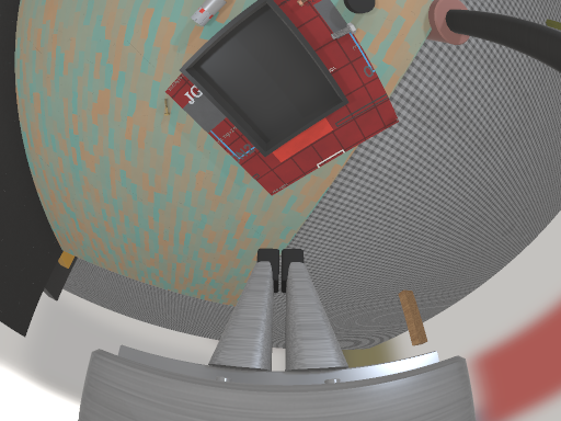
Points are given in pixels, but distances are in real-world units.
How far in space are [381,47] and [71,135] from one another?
647 mm

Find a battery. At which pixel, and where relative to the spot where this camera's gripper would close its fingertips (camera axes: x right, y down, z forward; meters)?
(207, 11), offset (-0.101, -0.300, 0.109)

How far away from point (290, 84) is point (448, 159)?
146.3 cm

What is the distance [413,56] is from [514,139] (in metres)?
1.815

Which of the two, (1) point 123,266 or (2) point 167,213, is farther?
(1) point 123,266

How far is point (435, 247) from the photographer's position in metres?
1.924

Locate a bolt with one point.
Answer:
(344, 31)

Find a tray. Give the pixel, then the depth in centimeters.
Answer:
(264, 77), 32.0 centimeters

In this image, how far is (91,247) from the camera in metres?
0.629

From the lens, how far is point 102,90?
30.1 centimetres

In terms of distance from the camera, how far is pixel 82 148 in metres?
0.378

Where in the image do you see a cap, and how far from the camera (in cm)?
[359,6], 22.2 cm

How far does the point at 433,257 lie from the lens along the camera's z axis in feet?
6.709

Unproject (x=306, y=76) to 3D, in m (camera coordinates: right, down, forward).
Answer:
(0.040, -0.211, 0.319)

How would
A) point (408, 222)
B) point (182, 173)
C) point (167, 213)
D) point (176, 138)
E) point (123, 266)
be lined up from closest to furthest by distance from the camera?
point (176, 138) < point (182, 173) < point (167, 213) < point (123, 266) < point (408, 222)

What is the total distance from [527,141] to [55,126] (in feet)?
8.923

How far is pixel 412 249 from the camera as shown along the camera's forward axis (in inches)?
75.57

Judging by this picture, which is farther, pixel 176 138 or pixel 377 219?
pixel 377 219

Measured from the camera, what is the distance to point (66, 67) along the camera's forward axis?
0.813 feet

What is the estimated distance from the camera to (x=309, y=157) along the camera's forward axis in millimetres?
426

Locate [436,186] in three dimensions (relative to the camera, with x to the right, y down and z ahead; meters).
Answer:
(1.142, -0.172, 1.413)
